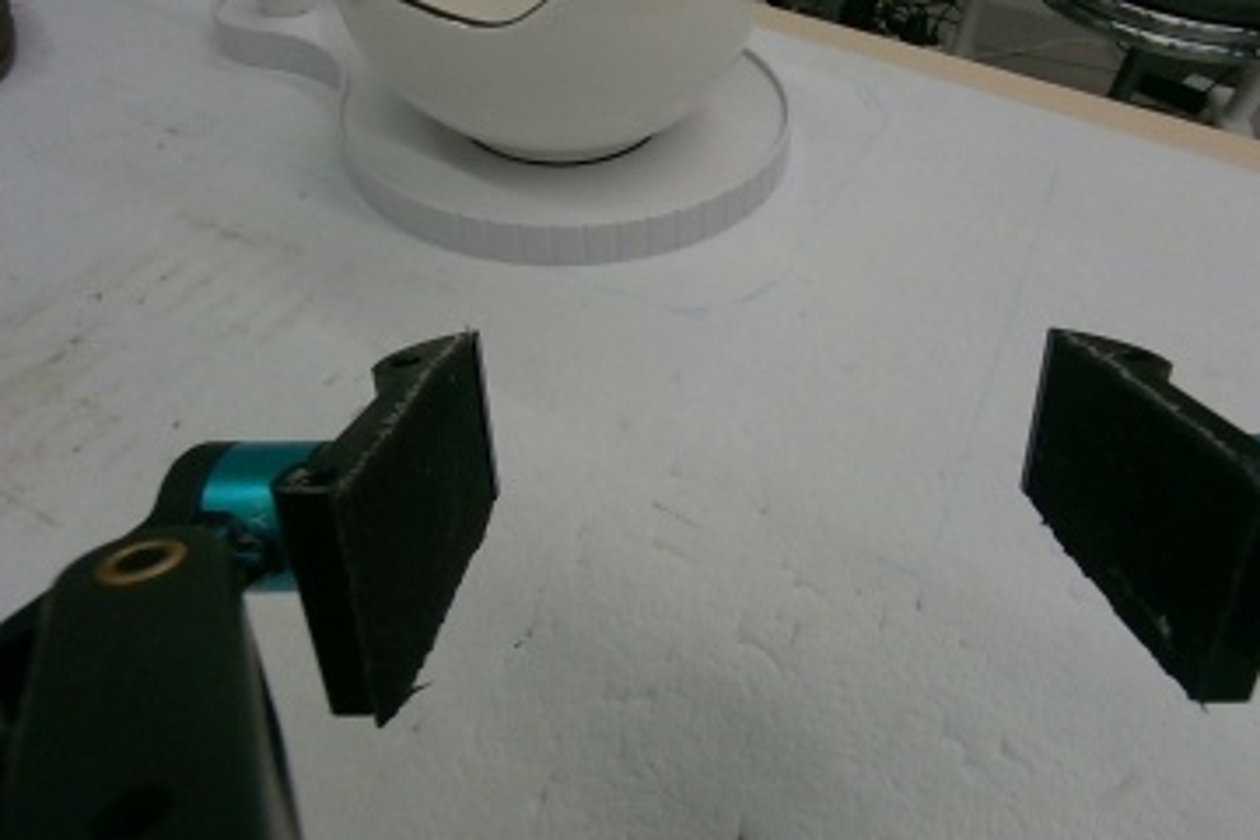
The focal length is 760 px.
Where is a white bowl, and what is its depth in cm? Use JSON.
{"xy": [547, 68], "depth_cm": 20.6}
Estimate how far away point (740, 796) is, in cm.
14.4
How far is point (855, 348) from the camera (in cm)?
22.6
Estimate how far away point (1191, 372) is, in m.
0.228
